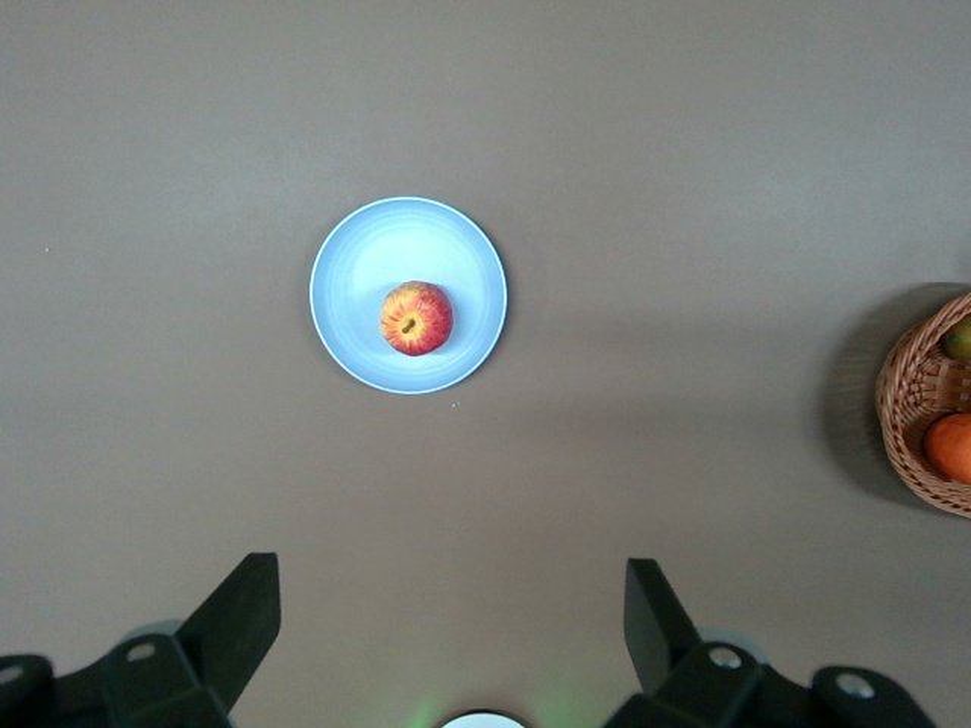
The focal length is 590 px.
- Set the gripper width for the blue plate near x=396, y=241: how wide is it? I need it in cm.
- approx. 19.9 centimeters
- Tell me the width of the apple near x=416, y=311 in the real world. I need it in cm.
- approx. 6.8 centimeters
